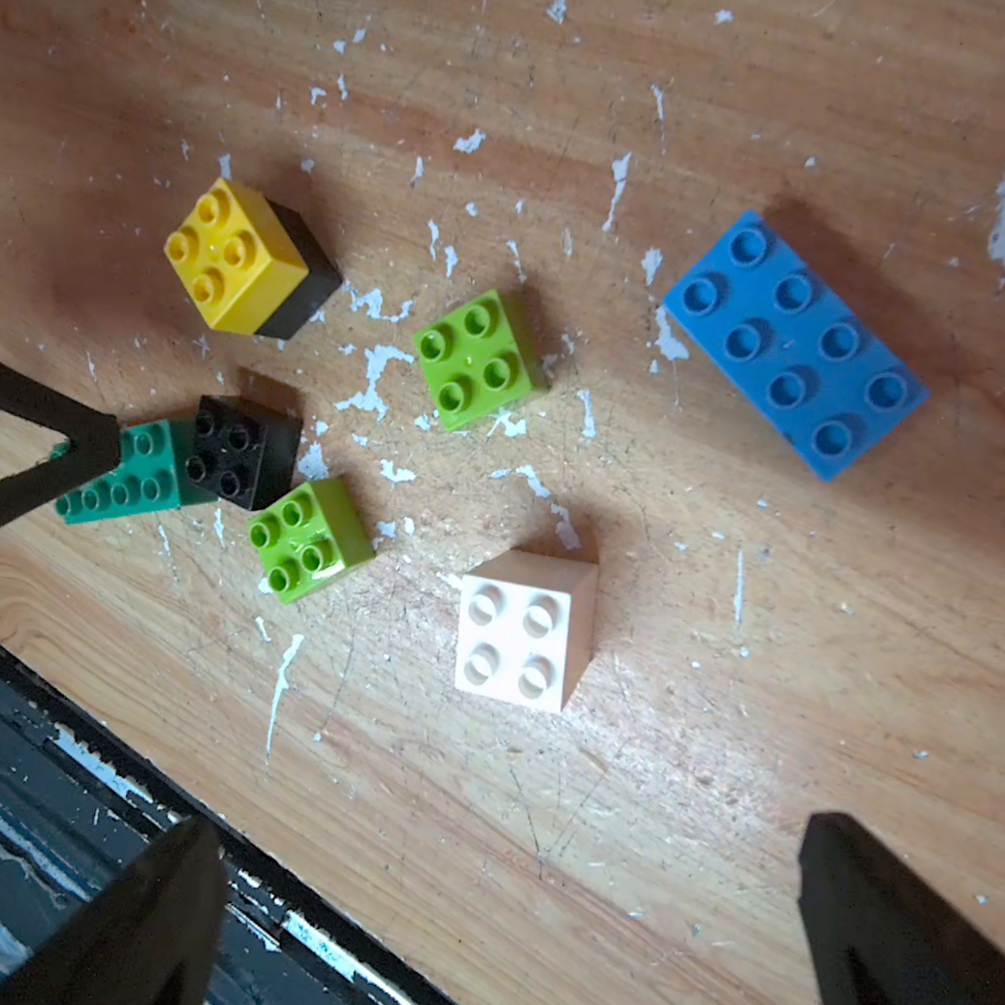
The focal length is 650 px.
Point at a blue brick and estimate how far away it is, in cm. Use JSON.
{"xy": [777, 331], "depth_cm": 17.0}
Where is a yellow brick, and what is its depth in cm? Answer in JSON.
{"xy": [235, 259], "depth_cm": 20.6}
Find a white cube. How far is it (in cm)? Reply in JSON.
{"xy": [525, 602], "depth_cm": 18.1}
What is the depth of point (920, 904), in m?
0.073
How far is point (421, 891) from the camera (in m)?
0.243
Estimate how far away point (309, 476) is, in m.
0.247
